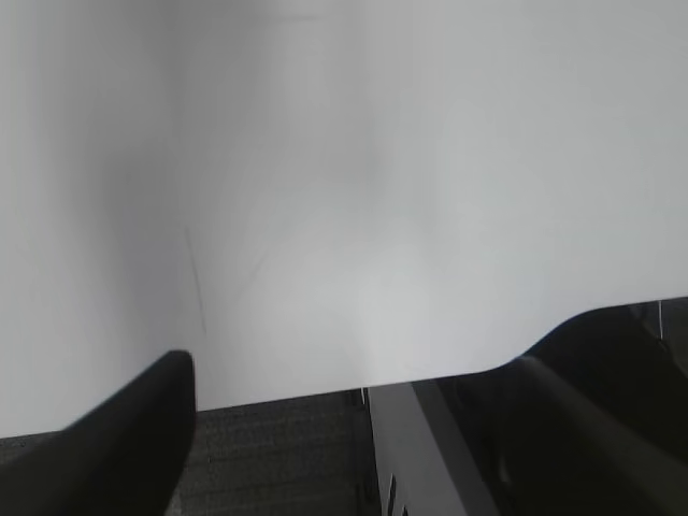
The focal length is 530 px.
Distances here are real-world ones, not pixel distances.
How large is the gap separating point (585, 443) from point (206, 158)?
22.5 centimetres

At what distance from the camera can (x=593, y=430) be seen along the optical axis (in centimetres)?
8.7

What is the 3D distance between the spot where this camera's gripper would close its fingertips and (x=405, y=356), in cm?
16.8

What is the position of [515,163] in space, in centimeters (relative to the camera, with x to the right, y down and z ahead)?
(8.5, -4.0, 26.9)

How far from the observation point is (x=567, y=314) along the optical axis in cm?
28.1

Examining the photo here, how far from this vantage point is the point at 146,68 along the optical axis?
0.854ft

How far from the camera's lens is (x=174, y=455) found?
4.12 inches

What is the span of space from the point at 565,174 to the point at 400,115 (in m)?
0.089

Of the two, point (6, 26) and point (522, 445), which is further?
point (6, 26)

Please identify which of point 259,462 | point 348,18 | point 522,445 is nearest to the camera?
point 522,445

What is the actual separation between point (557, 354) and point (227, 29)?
0.781 ft

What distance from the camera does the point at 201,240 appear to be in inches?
10.76

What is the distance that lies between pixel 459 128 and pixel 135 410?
0.216 meters

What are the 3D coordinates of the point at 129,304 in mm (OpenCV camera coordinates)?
(-114, 32, 279)

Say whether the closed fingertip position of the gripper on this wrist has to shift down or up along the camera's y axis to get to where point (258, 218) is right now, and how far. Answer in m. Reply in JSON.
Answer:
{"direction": "up", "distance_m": 0.045}

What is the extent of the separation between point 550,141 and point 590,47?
4.8cm

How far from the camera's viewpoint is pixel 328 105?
264mm

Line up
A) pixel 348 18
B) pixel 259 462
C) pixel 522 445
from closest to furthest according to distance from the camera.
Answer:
pixel 522 445
pixel 348 18
pixel 259 462

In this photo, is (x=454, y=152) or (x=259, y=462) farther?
(x=259, y=462)

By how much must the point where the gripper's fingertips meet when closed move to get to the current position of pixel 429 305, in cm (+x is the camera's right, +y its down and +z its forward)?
(4.1, 0.1, 15.9)

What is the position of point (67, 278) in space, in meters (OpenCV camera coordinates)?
(-0.146, 0.019, 0.277)

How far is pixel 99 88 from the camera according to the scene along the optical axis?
26.3 cm

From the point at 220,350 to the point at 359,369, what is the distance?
7.5 cm

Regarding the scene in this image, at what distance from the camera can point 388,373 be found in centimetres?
28.6

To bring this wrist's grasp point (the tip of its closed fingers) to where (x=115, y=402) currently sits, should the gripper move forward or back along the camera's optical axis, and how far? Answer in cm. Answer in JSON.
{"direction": "back", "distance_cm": 2.7}

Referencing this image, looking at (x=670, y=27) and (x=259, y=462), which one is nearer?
(x=670, y=27)

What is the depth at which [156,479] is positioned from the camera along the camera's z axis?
97 millimetres
